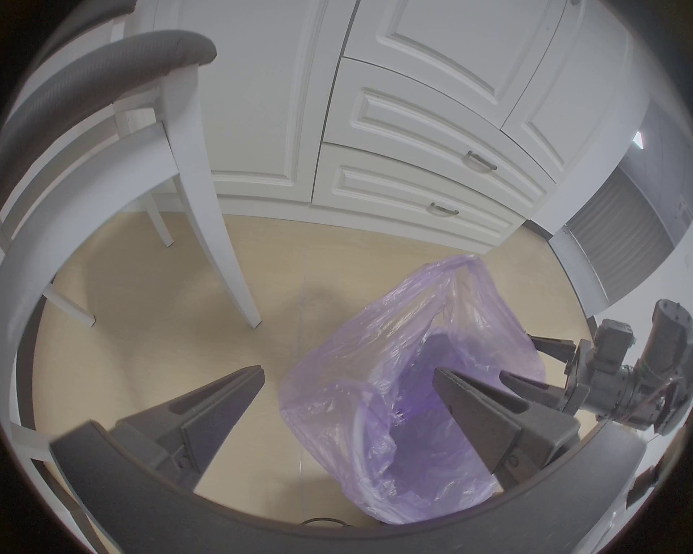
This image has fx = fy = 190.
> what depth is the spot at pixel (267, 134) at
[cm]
around 32.8 cm
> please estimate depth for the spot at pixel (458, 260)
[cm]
around 14.1 cm
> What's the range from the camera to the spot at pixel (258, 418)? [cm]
around 28.4 cm
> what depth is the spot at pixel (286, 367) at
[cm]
around 35.1 cm
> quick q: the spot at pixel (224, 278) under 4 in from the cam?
nope
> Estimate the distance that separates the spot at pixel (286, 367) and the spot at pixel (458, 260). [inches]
around 14.2 in
